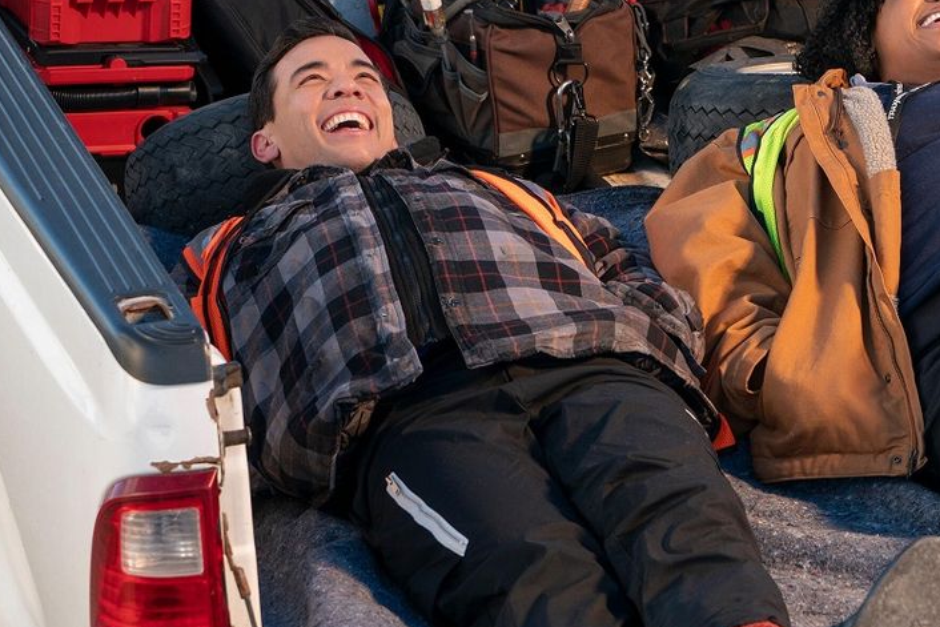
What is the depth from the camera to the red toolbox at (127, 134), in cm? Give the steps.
Opposite edges: (65, 117), (191, 110)
True size across the view ≈ 28.7 cm
Size in the image = √((191 - 65)² + (117 - 110)²) = 126 px
Focal length ≈ 1670 px
Depth = focal length · true size / size in the image = 1670 · 28.7 / 126 = 380.4 cm
